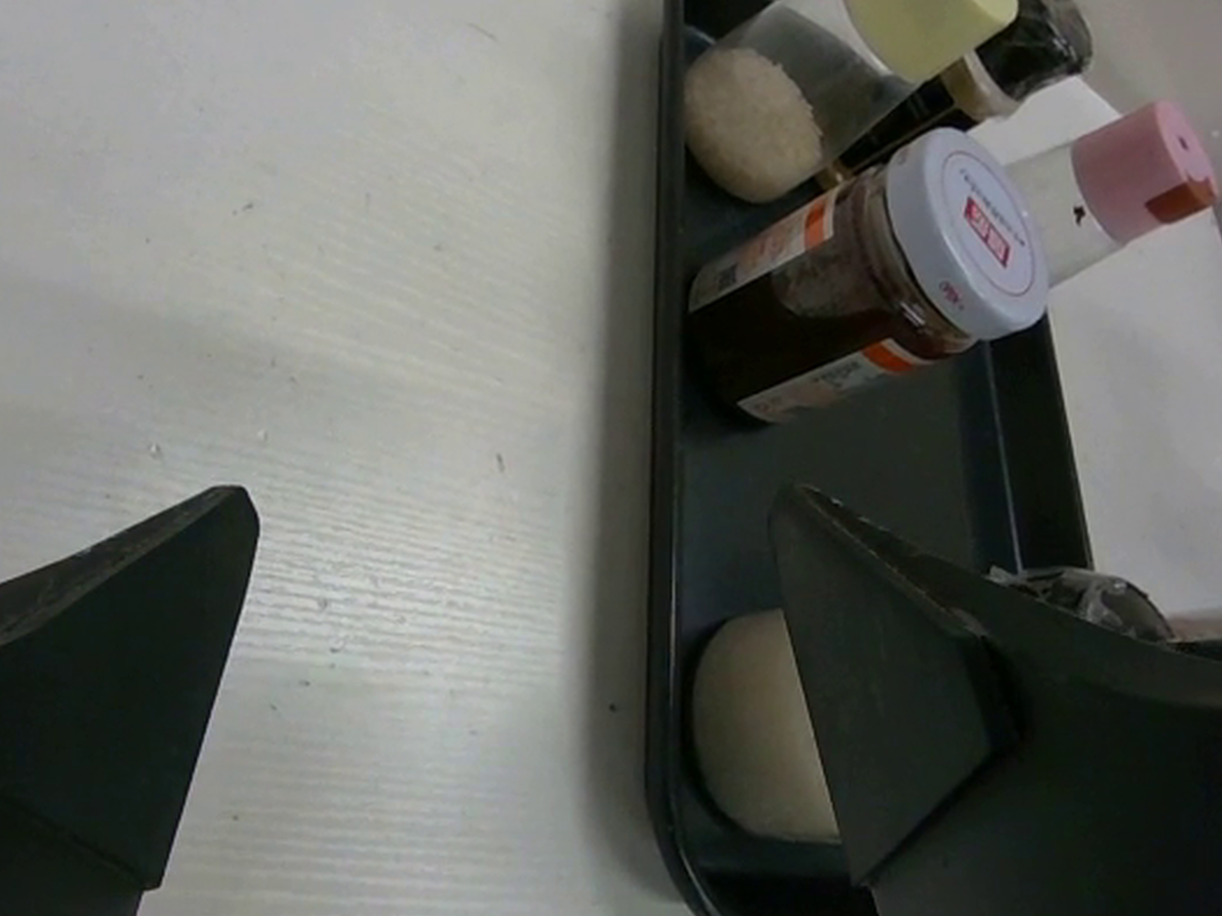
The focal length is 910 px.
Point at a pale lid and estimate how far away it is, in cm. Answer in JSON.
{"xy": [958, 214], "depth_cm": 24.1}
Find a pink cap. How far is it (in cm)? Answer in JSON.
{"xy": [1144, 172], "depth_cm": 34.3}
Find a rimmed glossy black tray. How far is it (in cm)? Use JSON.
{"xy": [954, 453], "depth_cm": 38.8}
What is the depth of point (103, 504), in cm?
18.8
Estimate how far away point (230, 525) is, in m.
0.140
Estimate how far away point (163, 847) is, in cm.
11.6
